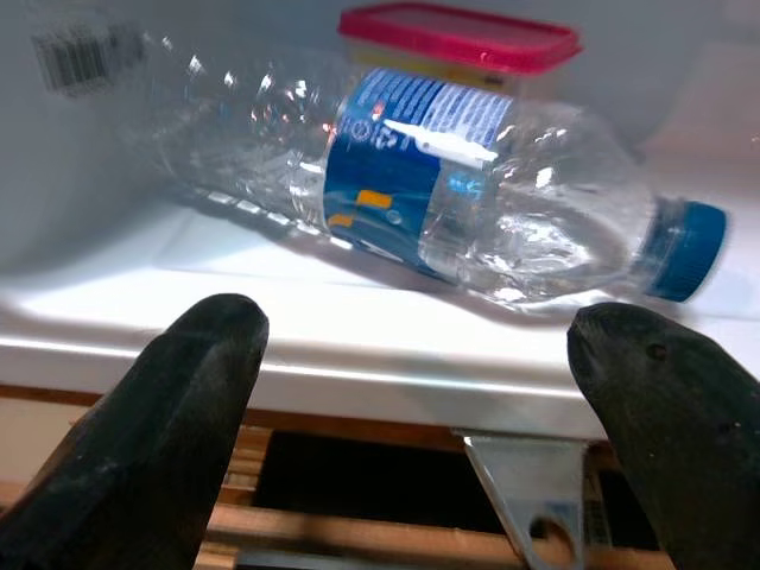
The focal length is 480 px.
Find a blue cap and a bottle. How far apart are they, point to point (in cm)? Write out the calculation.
Blue cap: at (695, 249), depth: about 12.5 cm
Bottle: at (513, 201), depth: about 13.7 cm
Gap across the image: about 4.7 cm
Depth gap = 13.7 - 12.5 = 1.2 cm
Straight-line distance = sqrt(gap across the image^2 + depth gap^2) = sqrt(4.7^2 + 1.2^2) = 4.9 cm
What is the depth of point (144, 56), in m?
0.194
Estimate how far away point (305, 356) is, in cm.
14.1
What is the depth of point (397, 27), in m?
0.189
